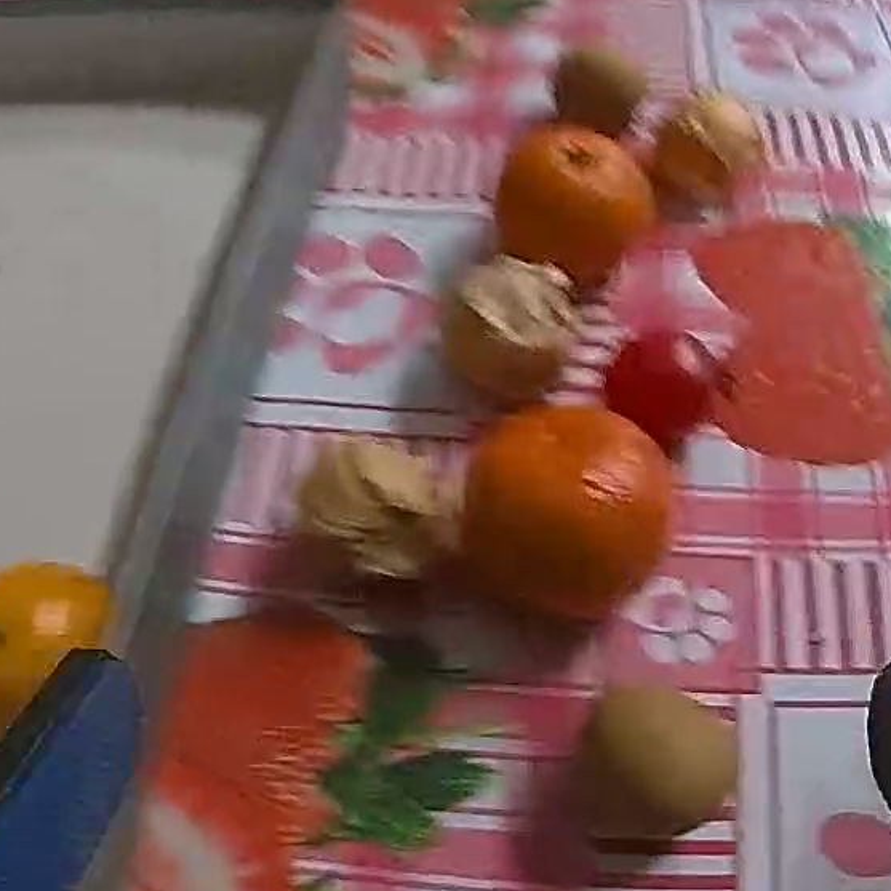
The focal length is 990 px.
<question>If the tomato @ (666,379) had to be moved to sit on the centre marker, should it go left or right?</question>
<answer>left</answer>
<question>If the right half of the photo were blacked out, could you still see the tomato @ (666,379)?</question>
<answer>no</answer>
